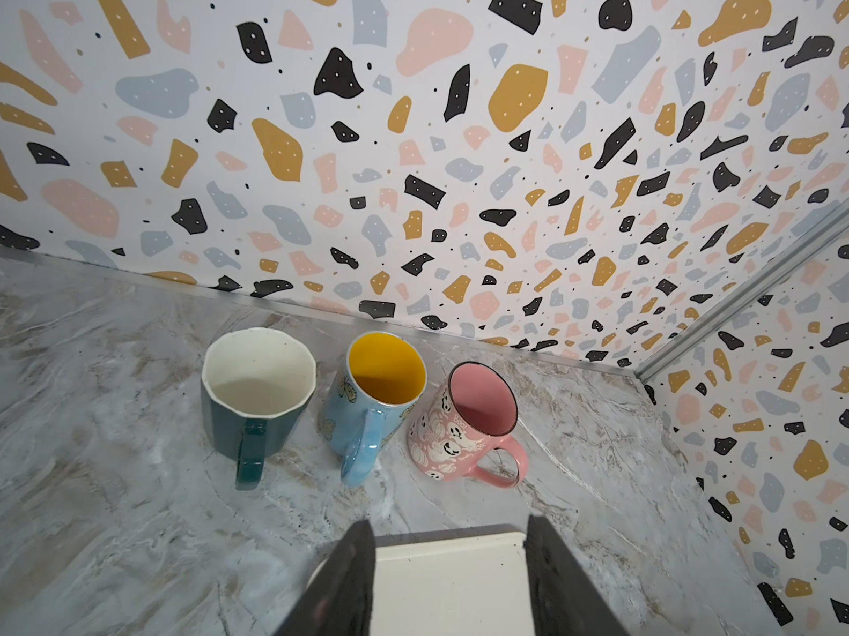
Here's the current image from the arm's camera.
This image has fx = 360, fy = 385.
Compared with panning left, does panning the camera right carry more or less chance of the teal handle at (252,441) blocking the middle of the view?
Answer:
less
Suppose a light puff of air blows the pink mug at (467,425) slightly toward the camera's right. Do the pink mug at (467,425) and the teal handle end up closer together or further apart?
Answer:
further apart
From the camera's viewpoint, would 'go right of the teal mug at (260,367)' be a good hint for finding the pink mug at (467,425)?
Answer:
yes
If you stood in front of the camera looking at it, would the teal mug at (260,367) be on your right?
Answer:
yes
